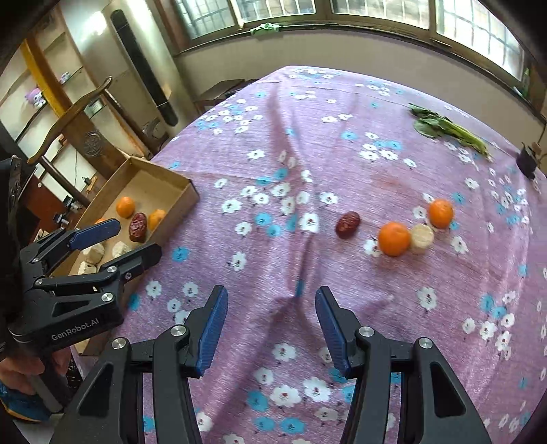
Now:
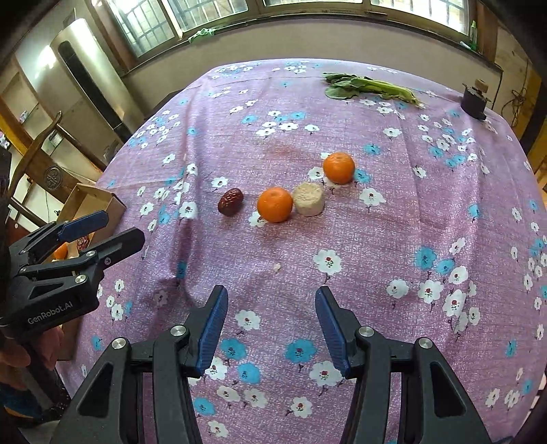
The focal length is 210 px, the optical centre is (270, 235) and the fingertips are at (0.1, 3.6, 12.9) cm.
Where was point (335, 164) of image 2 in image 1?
[441, 211]
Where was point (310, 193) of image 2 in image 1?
[425, 235]
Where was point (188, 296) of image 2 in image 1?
[303, 319]
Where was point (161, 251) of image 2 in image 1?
[275, 265]
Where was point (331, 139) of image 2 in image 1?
[427, 180]
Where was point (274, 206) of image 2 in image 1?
[397, 241]
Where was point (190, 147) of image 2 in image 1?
[297, 150]
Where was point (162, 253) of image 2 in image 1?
[277, 268]
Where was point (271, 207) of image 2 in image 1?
[394, 241]
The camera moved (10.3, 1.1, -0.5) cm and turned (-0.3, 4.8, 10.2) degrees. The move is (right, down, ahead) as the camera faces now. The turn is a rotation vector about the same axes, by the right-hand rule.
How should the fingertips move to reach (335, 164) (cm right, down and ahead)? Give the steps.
Match in image 1: (441, 211)
Lens distortion: too large to triangulate
Depth: about 19.6 cm
Right of the camera: about 6.5 cm
Down from the camera: about -7.2 cm
From the fingertips = (right, down, depth) - fingertips = (6.5, -7.2, 19.6) - (0.1, 3.6, 12.9) = (6.4, -10.8, 6.7) cm
Is that point where the fingertips would close? no
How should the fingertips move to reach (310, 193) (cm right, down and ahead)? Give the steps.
Match in image 1: (425, 235)
Lens distortion: too large to triangulate
Depth: about 19.1 cm
Right of the camera = (x - centre x) * depth / focal length = (310 - 270) * 19.1 / 210 = 3.6 cm
Down from the camera = (y - centre y) * depth / focal length = (193 - 235) * 19.1 / 210 = -3.8 cm
From the fingertips = (right, down, depth) - fingertips = (3.6, -3.8, 19.1) - (0.1, 3.6, 12.9) = (3.5, -7.4, 6.2) cm
Is that point where the fingertips would close? no
